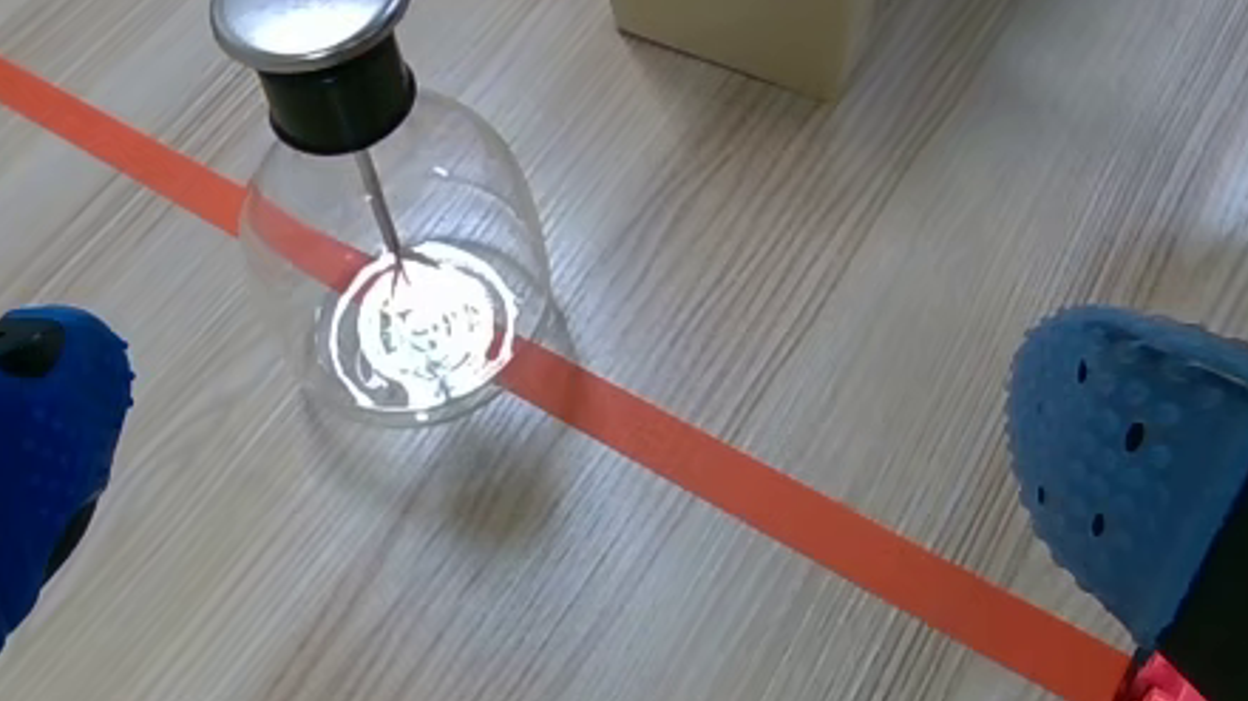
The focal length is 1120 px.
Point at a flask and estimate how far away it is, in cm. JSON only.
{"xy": [390, 217], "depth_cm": 31.3}
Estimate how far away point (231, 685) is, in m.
0.34
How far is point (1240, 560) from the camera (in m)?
0.08
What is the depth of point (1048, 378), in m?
0.10
